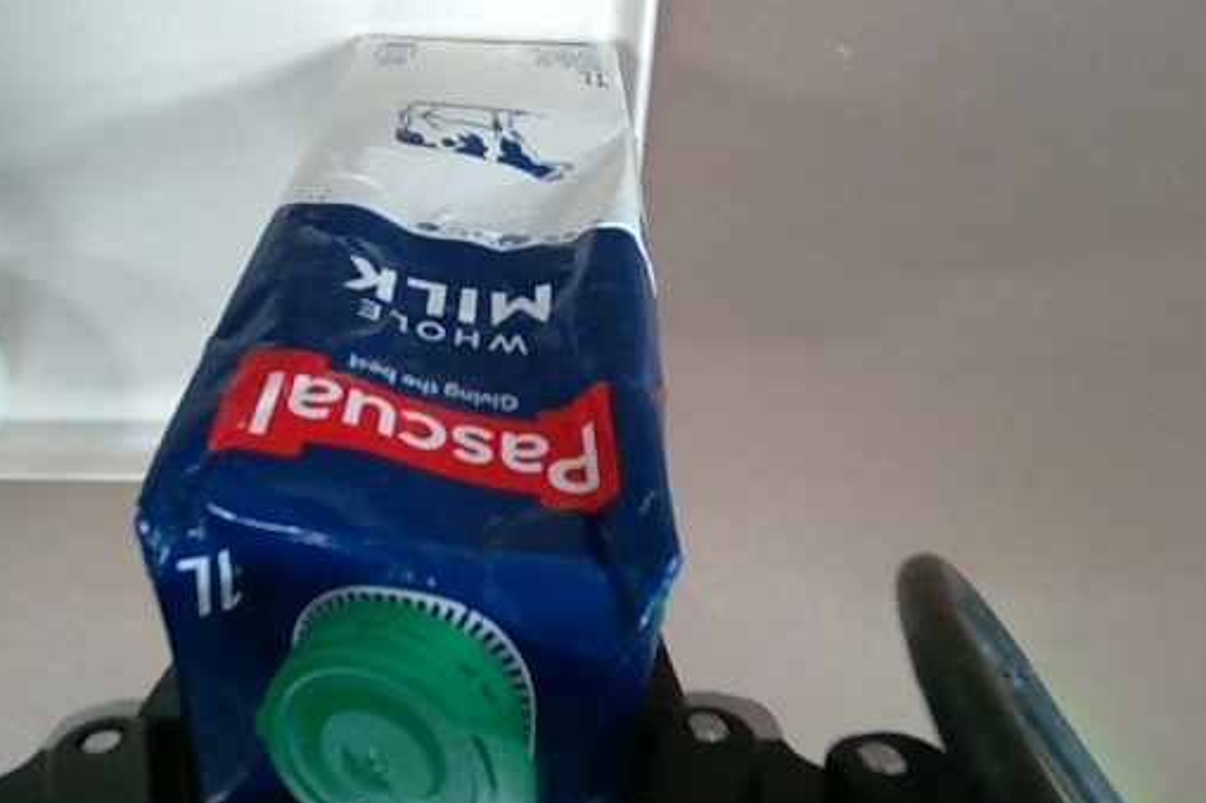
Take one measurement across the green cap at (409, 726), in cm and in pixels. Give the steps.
Physical size ≈ 3.0 cm
Opposite edges: (256, 718), (533, 733)
Apparent size = √((533 - 256)² + (733 - 718)²) = 277 px
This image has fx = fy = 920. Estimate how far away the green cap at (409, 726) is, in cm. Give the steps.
Depth = focal length · physical size / apparent size = 920 · 3.0 / 277 = 10.0 cm
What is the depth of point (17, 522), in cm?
37.2
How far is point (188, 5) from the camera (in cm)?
26.5
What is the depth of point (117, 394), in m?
0.337
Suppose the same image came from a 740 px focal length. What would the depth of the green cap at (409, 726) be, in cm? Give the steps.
Depth = focal length · physical size / apparent size = 740 · 3.0 / 277 = 8.0 cm
